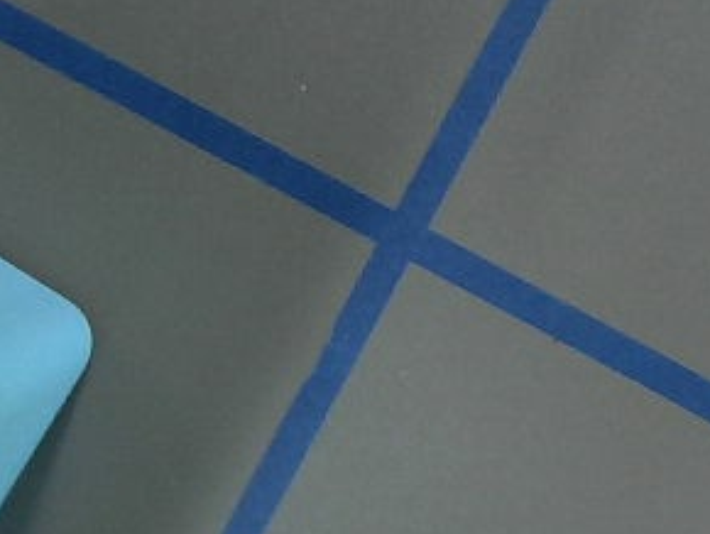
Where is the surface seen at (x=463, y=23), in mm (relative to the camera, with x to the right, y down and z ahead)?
(30, -67, 305)

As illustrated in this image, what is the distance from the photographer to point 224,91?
0.313 meters

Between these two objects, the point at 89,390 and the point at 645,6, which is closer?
the point at 645,6

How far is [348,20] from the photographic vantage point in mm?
308

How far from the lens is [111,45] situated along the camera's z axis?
31.4 centimetres

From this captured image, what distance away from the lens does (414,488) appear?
0.316 m

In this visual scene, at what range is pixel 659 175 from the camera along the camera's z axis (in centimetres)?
30.4

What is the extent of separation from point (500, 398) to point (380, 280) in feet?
0.152

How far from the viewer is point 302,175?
0.312 meters

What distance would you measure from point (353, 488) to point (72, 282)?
3.78 inches

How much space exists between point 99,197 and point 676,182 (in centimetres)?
15.9

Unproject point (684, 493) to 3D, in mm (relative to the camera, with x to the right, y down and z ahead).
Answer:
(91, 63, 310)

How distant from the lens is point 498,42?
0.305m

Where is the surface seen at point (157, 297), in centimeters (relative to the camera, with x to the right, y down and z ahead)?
(-5.4, 0.8, 31.8)

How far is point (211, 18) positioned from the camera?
311mm

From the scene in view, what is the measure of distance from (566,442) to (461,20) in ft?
0.393

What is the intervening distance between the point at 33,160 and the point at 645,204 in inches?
6.63

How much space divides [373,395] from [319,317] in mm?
26

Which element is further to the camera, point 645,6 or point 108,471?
point 108,471

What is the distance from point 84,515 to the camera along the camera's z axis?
325mm
